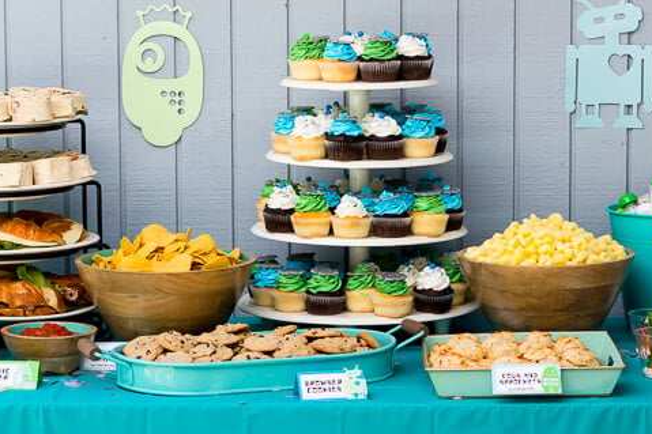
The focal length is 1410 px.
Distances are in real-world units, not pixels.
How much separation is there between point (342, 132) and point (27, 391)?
1028 mm

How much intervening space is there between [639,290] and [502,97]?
0.72 metres

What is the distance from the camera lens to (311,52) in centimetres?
371

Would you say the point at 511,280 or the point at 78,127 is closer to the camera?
the point at 511,280

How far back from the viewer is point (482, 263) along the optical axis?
3577 mm

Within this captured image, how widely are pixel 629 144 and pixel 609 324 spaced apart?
0.55 m

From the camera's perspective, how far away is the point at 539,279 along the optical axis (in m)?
3.55

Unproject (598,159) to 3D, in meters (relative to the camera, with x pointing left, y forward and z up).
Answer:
(-0.81, 4.17, 0.17)

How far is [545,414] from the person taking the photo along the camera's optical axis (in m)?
3.15

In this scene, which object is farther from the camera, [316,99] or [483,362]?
[316,99]

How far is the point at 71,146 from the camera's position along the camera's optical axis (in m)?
4.23

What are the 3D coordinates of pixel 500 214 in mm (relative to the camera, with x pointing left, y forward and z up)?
(-522, 4211, 8)

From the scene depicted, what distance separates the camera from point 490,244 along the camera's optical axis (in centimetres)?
366

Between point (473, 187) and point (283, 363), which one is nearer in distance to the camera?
point (283, 363)

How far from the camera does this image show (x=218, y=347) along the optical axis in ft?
11.1

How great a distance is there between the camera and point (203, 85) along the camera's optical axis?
13.8 ft

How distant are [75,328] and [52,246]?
0.27 meters

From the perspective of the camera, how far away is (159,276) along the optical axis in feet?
11.7

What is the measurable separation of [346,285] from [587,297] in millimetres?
638

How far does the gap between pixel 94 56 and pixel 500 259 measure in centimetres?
141

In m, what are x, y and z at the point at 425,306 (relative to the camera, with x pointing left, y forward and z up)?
(-0.26, 3.72, -0.24)
